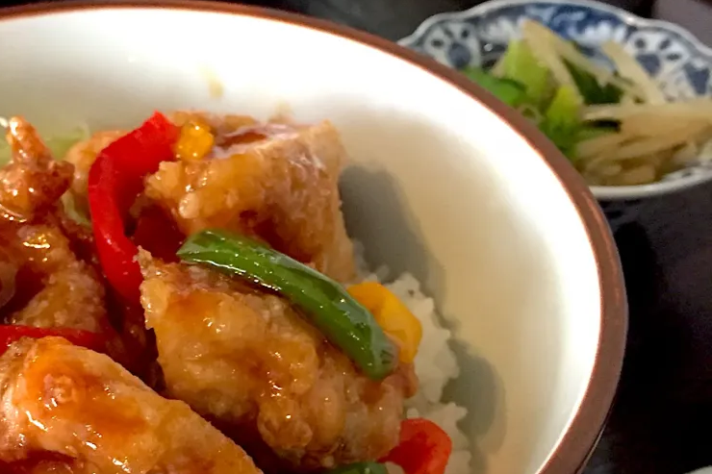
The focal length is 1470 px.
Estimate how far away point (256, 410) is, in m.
0.25
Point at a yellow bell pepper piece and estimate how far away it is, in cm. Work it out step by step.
Position in the image: (391, 315)
Edge pixels: (361, 283), (418, 348)
Span in the image = √((418 - 361)² + (348 - 283)²) = 86 px
Physical span ≈ 1.6 cm
Distance from the camera = focal length · physical span / span in the image = 1470 · 1.6 / 86 = 27.3 cm
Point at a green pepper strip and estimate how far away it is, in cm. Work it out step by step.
Position in the image: (300, 294)
Edge pixels: (198, 233), (396, 358)
Span in the image = √((396 - 198)² + (358 - 233)²) = 234 px
Physical span ≈ 4.0 cm
Distance from the camera = focal length · physical span / span in the image = 1470 · 4.0 / 234 = 25.1 cm
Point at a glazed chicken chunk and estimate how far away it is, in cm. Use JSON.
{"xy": [127, 464], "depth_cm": 22.5}
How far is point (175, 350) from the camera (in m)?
0.24
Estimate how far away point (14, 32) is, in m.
0.31
